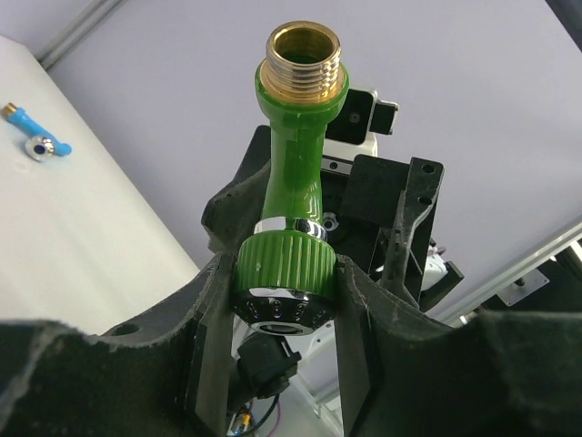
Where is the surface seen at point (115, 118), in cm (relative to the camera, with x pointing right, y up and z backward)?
(-40.8, 23.6, -82.2)

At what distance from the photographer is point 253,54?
0.78 metres

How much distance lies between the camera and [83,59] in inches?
31.90

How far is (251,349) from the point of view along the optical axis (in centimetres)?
51.2

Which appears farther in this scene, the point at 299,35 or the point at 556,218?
the point at 556,218

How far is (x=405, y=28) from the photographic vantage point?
29.51 inches

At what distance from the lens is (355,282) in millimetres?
111

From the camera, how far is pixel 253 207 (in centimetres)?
20.8

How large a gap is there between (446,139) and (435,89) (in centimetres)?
10.9

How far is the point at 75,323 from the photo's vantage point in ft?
1.39

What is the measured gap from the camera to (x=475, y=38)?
742mm

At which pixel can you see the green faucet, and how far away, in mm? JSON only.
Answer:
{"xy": [293, 174], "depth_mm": 130}

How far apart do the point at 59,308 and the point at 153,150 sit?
1.609ft

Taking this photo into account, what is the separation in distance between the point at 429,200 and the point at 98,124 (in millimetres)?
840

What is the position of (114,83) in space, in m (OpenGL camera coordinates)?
(-0.408, 0.315, -0.812)

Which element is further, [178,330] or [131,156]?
[131,156]

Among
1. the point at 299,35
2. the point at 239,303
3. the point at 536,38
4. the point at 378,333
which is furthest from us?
the point at 536,38

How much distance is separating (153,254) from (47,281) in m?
0.24
